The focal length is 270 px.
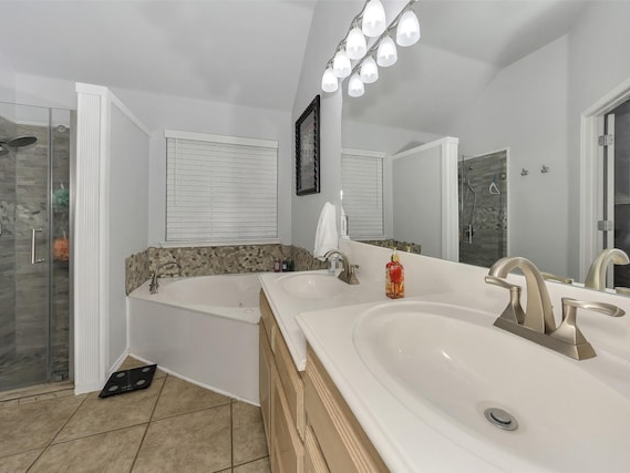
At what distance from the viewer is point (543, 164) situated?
2.13 ft

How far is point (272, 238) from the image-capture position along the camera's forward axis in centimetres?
286

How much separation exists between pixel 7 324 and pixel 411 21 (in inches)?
113

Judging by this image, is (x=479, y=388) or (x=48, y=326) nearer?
(x=479, y=388)

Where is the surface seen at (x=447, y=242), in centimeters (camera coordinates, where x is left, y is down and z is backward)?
(-48, 2, -93)

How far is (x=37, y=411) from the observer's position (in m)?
1.57

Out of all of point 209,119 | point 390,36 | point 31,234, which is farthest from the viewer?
point 209,119

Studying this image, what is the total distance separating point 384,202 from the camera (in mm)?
1290

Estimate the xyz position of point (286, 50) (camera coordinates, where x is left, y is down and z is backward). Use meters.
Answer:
(0.24, -1.60, -2.30)

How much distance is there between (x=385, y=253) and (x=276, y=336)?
614 millimetres

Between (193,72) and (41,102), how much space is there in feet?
4.02

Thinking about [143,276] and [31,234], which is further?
[143,276]

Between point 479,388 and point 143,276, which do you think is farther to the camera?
point 143,276

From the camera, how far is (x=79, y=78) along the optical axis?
2.29 metres

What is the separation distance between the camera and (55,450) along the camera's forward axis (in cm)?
131

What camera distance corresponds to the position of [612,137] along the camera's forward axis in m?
0.52

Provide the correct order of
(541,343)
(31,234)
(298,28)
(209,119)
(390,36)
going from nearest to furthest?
(541,343) → (390,36) → (31,234) → (298,28) → (209,119)

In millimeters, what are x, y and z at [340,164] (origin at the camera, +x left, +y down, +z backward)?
(-160, -436, -1600)

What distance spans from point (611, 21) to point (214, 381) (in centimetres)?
221

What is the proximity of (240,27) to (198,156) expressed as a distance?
1.15 metres

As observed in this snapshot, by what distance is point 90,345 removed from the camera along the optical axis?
172 cm

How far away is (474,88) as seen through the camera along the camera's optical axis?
843 millimetres

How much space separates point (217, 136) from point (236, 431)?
2418 millimetres
